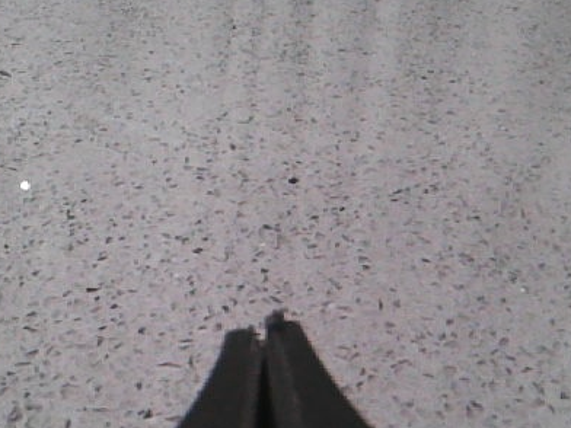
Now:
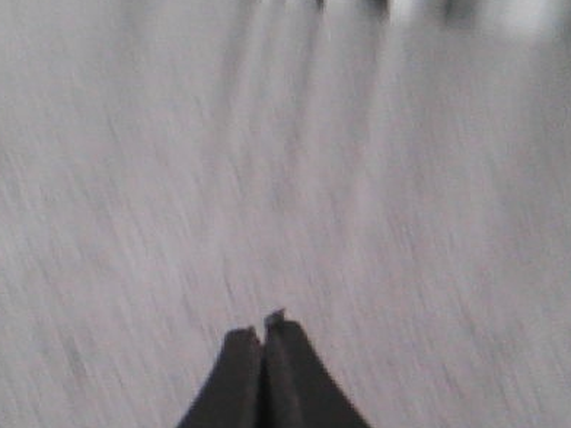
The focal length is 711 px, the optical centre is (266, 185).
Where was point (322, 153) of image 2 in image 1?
[328, 8]
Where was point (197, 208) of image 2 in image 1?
[195, 72]
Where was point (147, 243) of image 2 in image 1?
[144, 109]
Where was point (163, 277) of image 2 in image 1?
[163, 140]
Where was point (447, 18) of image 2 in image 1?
out of view
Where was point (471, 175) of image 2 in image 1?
[491, 17]
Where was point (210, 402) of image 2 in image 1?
on the gripper
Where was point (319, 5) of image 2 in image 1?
out of view
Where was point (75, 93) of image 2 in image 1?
out of view
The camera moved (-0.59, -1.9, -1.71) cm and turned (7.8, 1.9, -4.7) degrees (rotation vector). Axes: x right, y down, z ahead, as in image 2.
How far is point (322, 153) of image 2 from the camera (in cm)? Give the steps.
Match in image 1: (328, 8)
Lens distortion: small
Without the rotation = (328, 8) rotated by (-7.8, -1.9, 4.7) degrees = (313, 113)
Shift in y = 113 − 153 = -40 px
Pixels from centre = 113 − 185 = -72 px
Depth = (focal length × move down − pixels from centre × move ahead) ÷ shift = (711 × (-1.9) − (-72) × (-1.71)) ÷ (-40) = (-1350.9 − 123.12) ÷ (-40) = -1474.02 ÷ (-40) = 36.9 cm
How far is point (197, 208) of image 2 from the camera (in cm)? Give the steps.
Match in image 1: (195, 72)
Lens distortion: small
Without the rotation = (195, 72) rotated by (-7.8, -1.9, 4.7) degrees = (178, 163)
Shift in y = 163 − 208 = -45 px
Pixels from centre = 163 − 185 = -22 px
Depth = (focal length × move down − pixels from centre × move ahead) ÷ shift = (711 × (-1.9) − (-22) × (-1.71)) ÷ (-45) = (-1350.9 − 37.62) ÷ (-45) = -1388.52 ÷ (-45) = 30.9 cm
